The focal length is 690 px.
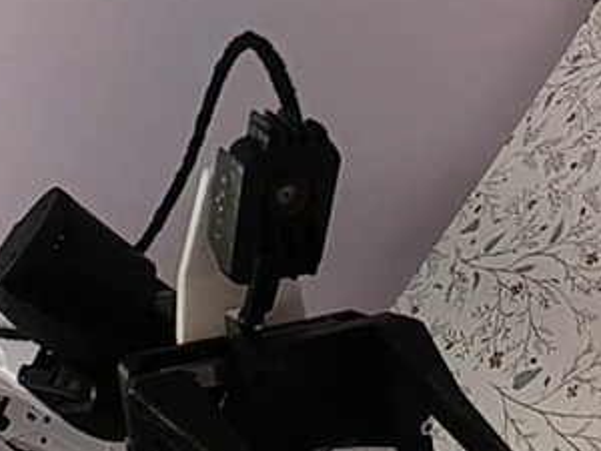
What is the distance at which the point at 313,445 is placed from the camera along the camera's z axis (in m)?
0.247

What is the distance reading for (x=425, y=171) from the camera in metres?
0.849

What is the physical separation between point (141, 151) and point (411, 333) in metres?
0.585

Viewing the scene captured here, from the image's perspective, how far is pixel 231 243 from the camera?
22.1 cm

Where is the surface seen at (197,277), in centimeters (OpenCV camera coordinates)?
(-3.7, 1.9, 24.4)

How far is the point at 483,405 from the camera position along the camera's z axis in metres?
0.578

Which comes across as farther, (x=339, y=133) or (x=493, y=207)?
(x=339, y=133)

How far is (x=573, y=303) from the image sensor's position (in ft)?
1.813

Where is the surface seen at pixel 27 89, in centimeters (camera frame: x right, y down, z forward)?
(-31.3, -14.9, 72.8)

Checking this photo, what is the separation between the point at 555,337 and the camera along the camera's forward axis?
0.547m

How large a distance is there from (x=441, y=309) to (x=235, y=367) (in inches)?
20.72

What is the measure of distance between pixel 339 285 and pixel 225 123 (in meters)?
0.247

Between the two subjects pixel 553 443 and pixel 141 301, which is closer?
pixel 141 301

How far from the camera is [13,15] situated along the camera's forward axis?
707 millimetres

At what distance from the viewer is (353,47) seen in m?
0.800

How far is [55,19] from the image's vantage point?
71.8 cm

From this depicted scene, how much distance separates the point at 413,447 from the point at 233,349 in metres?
0.077

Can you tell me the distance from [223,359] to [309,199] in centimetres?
6.3

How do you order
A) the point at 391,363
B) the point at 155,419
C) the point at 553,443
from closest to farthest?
the point at 155,419
the point at 391,363
the point at 553,443

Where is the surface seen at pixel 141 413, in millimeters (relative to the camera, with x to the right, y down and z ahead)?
(-48, 57, 198)

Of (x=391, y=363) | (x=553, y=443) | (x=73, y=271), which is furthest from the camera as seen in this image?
(x=553, y=443)

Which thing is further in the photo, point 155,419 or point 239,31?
point 239,31

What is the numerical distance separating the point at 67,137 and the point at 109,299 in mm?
521
